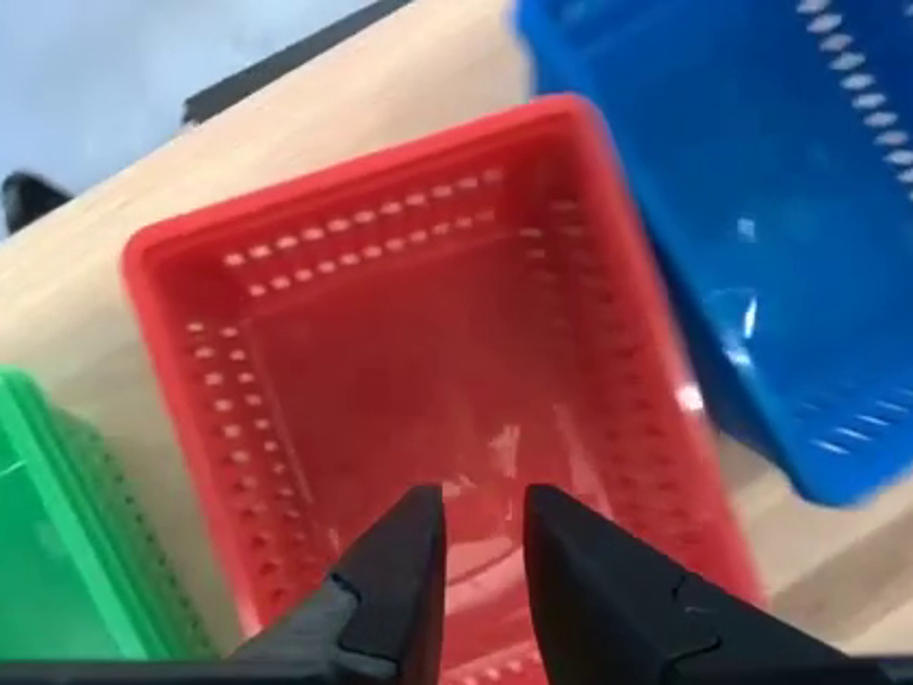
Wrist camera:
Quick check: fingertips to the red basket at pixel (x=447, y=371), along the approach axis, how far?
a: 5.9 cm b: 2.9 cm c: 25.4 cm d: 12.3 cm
d: 12.3 cm
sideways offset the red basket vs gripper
left 0.5 cm
